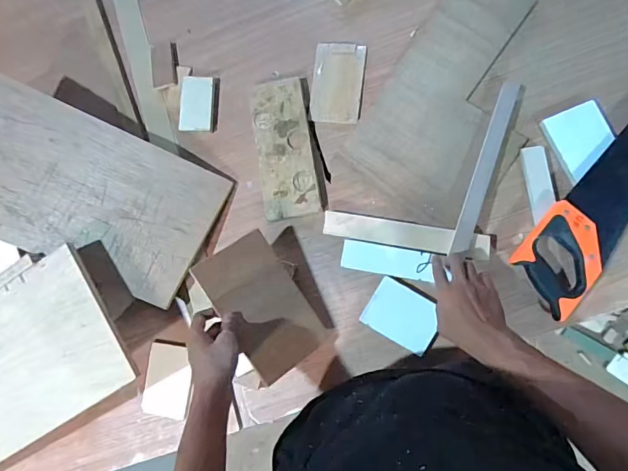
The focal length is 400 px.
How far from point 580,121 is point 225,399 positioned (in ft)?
2.109

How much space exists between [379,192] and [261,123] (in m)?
0.234

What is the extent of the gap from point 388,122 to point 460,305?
1.075ft

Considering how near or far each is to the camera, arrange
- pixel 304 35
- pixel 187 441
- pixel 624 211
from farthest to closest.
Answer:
pixel 304 35 > pixel 624 211 > pixel 187 441

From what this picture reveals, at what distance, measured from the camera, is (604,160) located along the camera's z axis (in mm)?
568

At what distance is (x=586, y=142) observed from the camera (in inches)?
22.76

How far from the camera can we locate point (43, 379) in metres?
0.627

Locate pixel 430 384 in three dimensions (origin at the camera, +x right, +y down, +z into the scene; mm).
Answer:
(136, 173, 453)

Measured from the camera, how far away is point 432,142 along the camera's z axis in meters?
0.639

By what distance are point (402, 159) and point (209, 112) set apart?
13.68 inches

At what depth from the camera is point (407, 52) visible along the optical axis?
664 mm

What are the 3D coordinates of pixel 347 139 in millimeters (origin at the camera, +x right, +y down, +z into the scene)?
(58, -161, 672)

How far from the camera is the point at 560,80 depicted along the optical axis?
0.616 meters

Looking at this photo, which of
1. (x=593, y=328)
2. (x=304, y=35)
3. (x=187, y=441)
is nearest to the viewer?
(x=187, y=441)

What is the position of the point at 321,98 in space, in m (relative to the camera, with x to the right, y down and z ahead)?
(0.016, -0.235, 0.689)

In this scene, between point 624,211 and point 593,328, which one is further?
point 593,328

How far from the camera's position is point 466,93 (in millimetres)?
638

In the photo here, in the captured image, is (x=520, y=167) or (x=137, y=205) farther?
(x=137, y=205)

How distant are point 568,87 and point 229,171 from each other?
0.580 meters

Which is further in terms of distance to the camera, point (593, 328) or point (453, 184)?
point (593, 328)

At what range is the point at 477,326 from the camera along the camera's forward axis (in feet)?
1.560

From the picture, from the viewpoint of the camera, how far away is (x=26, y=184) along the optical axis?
0.665 meters

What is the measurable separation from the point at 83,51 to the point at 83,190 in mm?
296
